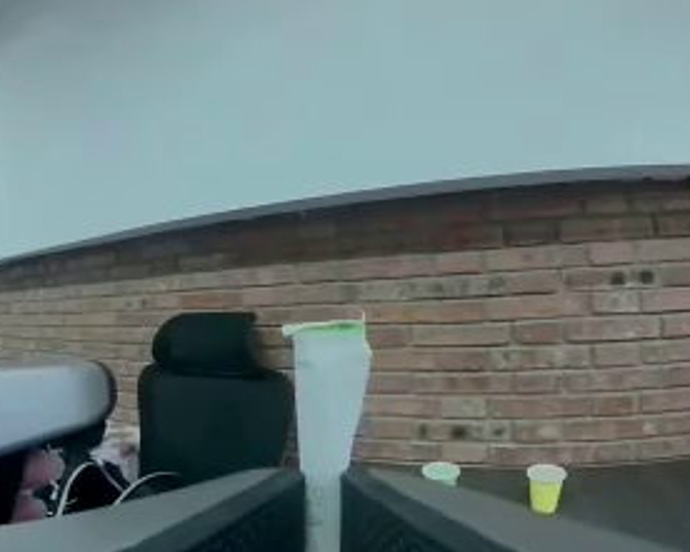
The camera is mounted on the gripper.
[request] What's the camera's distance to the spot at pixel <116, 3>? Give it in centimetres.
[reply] approximately 110.4 cm
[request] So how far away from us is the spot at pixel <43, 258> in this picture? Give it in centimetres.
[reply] approximately 132.3 cm
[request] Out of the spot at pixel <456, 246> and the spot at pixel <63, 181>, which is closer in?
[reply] the spot at pixel <456, 246>
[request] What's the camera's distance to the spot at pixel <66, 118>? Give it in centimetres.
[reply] approximately 113.7 cm
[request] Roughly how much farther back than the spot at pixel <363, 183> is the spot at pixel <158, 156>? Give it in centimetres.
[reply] approximately 18.1 cm
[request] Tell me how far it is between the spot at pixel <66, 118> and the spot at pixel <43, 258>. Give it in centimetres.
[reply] approximately 59.9 cm
